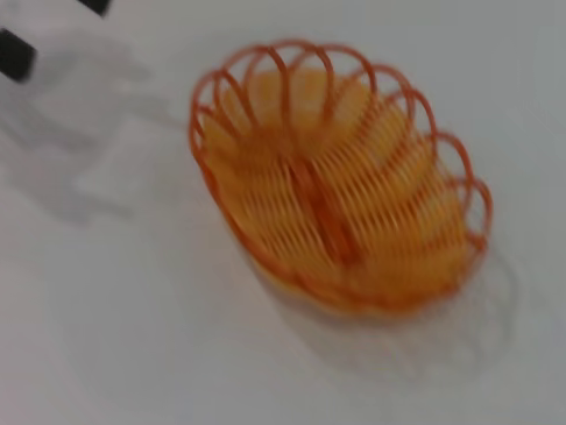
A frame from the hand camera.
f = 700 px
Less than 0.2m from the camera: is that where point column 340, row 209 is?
no
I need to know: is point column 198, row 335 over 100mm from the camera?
yes
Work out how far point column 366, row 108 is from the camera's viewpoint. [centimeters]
approx. 39.6cm
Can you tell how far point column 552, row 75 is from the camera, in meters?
approx. 0.449m
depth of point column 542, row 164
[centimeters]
approx. 39.5cm
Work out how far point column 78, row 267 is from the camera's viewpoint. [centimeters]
approx. 33.6cm
